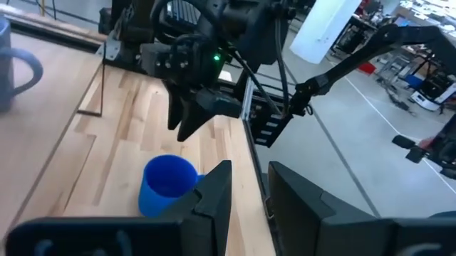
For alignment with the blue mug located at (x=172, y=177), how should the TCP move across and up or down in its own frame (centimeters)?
It's 11.5 cm left and 16.5 cm down in the gripper's frame.
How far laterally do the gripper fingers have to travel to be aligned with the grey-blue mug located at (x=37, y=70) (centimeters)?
Roughly 24.0 cm left.
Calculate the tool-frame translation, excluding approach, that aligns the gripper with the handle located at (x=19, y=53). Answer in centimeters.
The in-plane displacement from the gripper axis to the handle located at (x=19, y=53) amounts to 23.8 cm left and 4.9 cm up.
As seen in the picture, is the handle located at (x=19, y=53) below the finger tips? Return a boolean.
False.
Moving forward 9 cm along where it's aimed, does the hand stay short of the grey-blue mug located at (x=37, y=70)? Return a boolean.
true
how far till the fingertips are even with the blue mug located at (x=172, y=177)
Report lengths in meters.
I'd say 0.263 m.
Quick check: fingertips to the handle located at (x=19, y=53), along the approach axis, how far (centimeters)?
16.2 cm along the approach axis.
